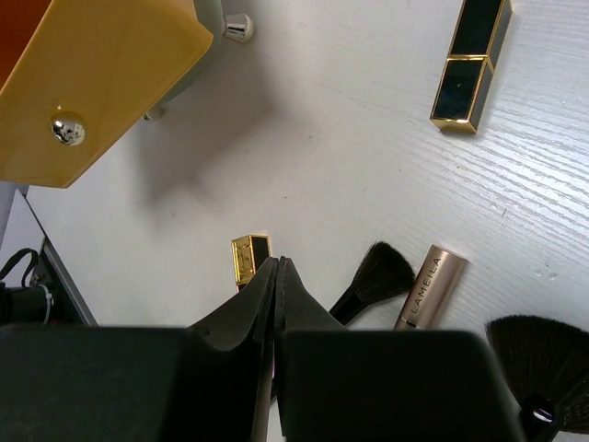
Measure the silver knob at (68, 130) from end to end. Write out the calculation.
Actual span ≈ 2.0 cm
Edges: (68, 114), (68, 145)
Span in pixels = 145 - 114 = 31 px
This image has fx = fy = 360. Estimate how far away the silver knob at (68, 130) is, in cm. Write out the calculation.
Depth = focal length * actual span / span in pixels = 360 * 2.0 / 31 = 23.2 cm
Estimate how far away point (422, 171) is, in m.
0.234
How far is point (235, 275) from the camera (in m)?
0.330
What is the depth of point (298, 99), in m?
0.302
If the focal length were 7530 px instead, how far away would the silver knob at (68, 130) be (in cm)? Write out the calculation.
Depth = focal length * actual span / span in pixels = 7530 * 2.0 / 31 = 485.8 cm
